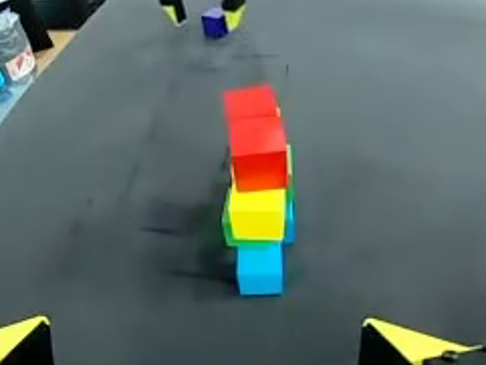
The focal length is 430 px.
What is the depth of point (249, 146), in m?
0.230
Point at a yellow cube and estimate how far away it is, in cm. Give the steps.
Position in the image: (257, 212)
Endpoints: (228, 214), (285, 214)
Apparent span = 285 - 228 = 57 px
Actual span ≈ 3.3 cm
Distance = focal length · actual span / apparent span = 430 · 3.3 / 57 = 24.9 cm
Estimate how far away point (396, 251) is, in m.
0.297
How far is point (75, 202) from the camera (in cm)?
38.3
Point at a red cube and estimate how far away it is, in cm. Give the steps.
Position in the image: (257, 140)
Endpoints: (259, 117), (259, 190)
Apparent span = 190 - 117 = 73 px
Actual span ≈ 4.1 cm
Distance = focal length · actual span / apparent span = 430 · 4.1 / 73 = 24.2 cm
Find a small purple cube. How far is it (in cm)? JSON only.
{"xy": [212, 21], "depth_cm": 54.4}
